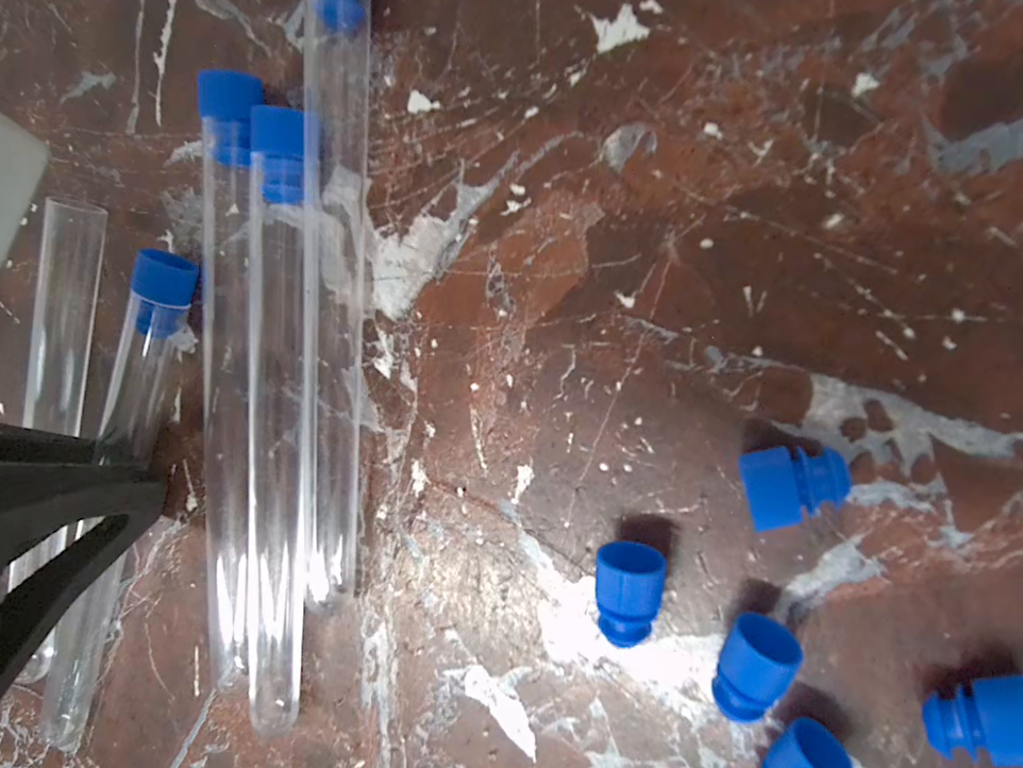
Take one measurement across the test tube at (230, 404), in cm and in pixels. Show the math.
True span ≈ 16.2 cm
Endpoints: (230, 71), (230, 681)
Apparent span = 681 - 71 = 610 px
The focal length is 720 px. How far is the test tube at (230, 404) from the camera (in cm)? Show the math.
Distance from the camera = focal length · true span / apparent span = 720 · 16.2 / 610 = 19.1 cm
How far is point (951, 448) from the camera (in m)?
0.15
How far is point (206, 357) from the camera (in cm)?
20.4
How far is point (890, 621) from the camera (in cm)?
15.6
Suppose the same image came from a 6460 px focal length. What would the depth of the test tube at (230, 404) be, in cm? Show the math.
Distance from the camera = focal length · true span / apparent span = 6460 · 16.2 / 610 = 171.6 cm
